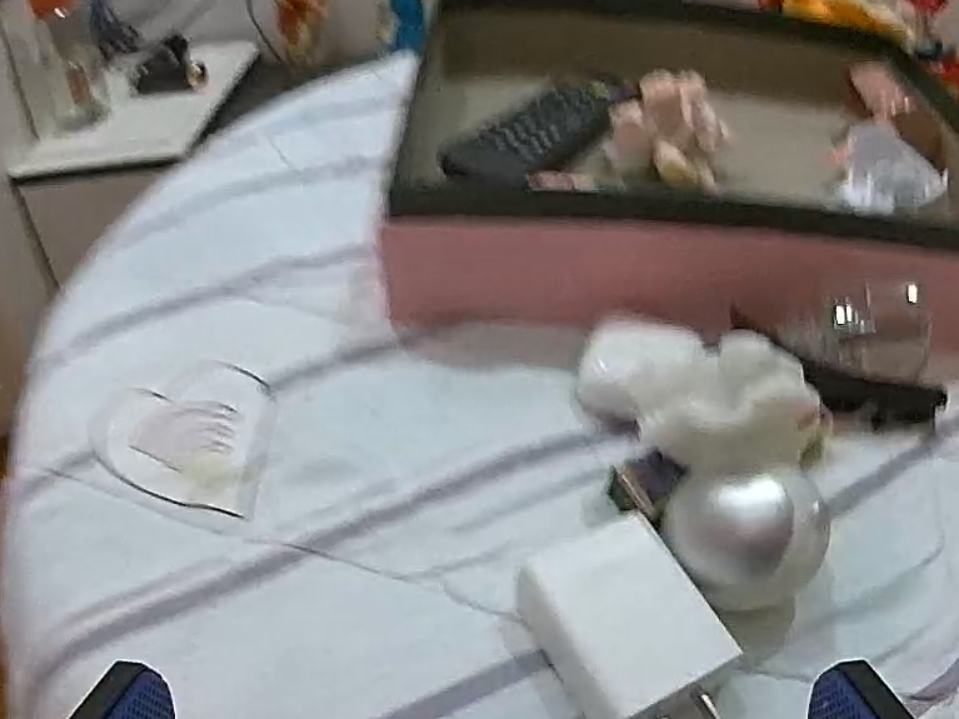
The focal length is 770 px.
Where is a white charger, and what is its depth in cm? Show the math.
Location: (624, 625)
Endpoints: (568, 688), (704, 601)
Apparent span = √((704 - 568)² + (688 - 601)²) = 161 px
True span ≈ 4.0 cm
Distance = focal length · true span / apparent span = 770 · 4.0 / 161 = 19.1 cm
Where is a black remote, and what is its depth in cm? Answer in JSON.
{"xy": [562, 123], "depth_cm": 33.9}
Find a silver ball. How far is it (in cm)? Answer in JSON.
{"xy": [749, 540], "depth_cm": 18.3}
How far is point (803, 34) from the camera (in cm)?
38.7
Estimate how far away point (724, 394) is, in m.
0.187
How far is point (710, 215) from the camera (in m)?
0.239
